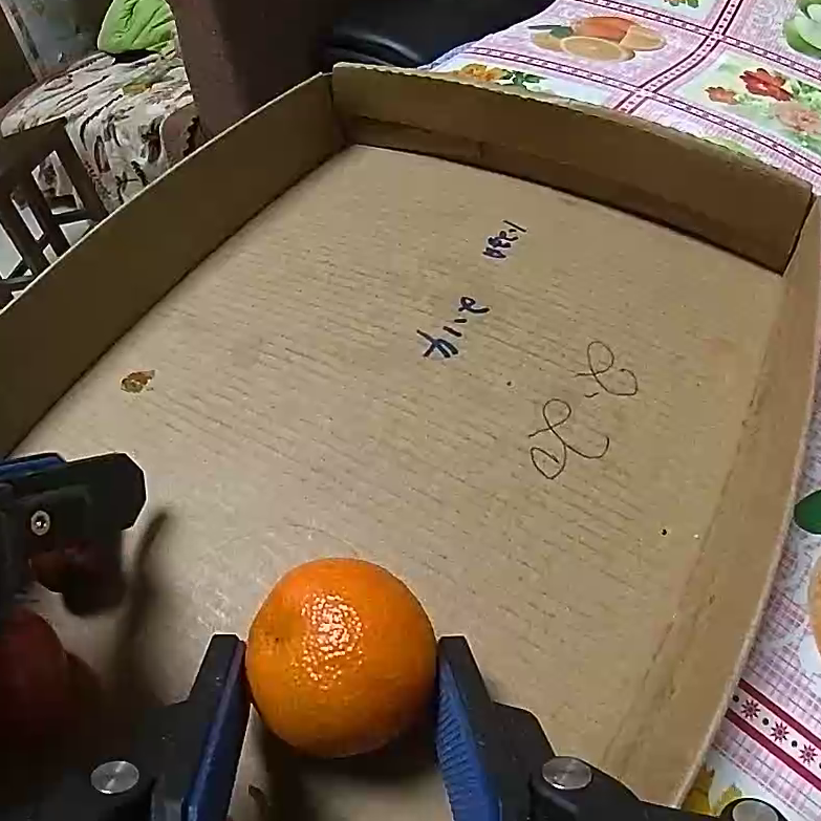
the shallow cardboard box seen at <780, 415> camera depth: 5.0in
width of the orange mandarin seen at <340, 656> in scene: 1.3in
